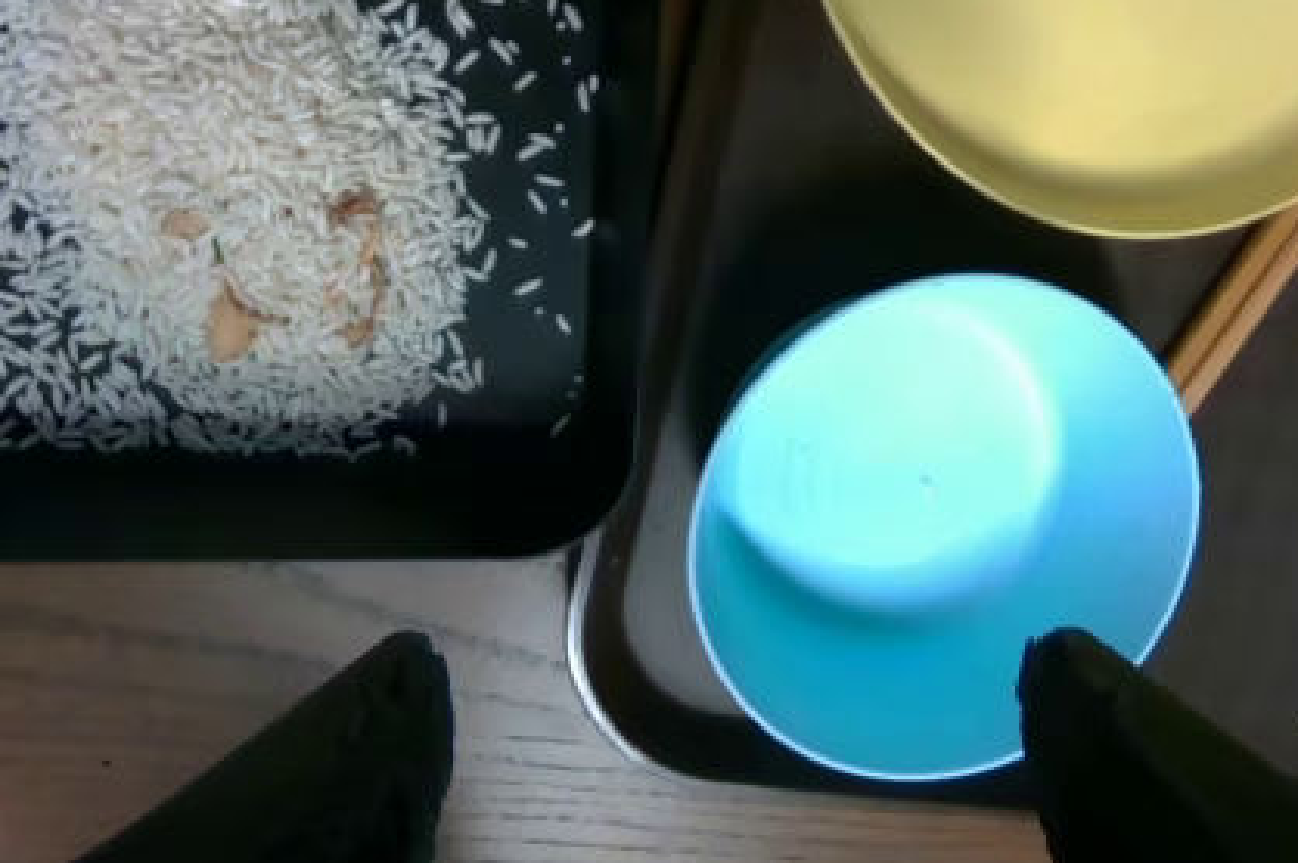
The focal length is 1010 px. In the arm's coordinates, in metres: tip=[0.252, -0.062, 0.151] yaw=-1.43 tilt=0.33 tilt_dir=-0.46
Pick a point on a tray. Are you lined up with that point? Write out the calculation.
Tray: at (504, 492)
Going straight down, the gripper lands at: (603, 359)
Gap right in the picture ≈ -0.024 m
Gap up in the picture ≈ -0.032 m
Picture right, in the arm's axes = (cos(yaw), sin(yaw)) = (cos(-1.43), sin(-1.43)) = (0.140, -0.990)
Picture up, in the arm's axes = (-sin(yaw), cos(yaw)) = (0.990, 0.140)
Move = gap right * picture right + gap up * picture up = -0.024 * (0.140, -0.990) + (-0.032) * (0.990, 0.140) = (-0.035, 0.019) m
New position = tip + move = (0.252, -0.062) + (-0.035, 0.019) = (0.217, -0.043) m
Distance to move = sqrt((-0.035)^2 + 0.019^2) = 0.040 m
Lined up (within 0.02 m)? 0.040 >= 0.02, so no
